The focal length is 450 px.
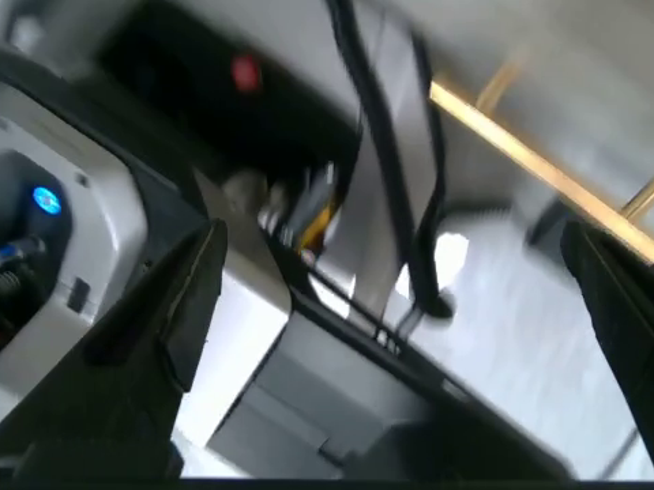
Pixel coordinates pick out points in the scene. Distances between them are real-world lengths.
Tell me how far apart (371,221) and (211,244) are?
0.37m

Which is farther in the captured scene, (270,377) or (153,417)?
(270,377)

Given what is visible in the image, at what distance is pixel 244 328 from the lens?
0.827ft

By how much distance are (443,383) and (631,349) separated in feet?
0.61

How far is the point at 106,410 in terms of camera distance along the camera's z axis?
0.07 m

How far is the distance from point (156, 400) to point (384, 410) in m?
0.20

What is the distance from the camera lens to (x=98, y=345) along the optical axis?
8.3 centimetres

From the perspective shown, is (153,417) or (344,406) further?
(344,406)

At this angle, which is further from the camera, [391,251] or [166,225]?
[391,251]

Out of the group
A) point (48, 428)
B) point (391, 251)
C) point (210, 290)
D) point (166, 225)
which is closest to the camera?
point (48, 428)

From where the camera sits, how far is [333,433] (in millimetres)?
276

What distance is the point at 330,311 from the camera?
26.5 cm

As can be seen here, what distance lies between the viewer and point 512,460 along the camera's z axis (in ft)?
0.83

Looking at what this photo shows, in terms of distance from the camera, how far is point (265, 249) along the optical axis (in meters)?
0.28

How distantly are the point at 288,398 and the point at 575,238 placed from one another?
0.20 metres

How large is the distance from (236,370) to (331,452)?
0.08 m

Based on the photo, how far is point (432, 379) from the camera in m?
0.26

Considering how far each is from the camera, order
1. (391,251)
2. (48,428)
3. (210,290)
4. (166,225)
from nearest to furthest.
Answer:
(48,428) < (210,290) < (166,225) < (391,251)

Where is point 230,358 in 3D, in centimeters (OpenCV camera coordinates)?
(-5.4, 6.5, 25.9)

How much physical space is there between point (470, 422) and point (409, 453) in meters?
0.04

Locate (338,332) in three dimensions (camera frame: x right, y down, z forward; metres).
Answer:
(0.007, 0.051, 0.258)

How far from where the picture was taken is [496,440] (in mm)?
255

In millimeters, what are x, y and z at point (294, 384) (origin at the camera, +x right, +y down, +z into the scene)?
(-19, 84, 270)
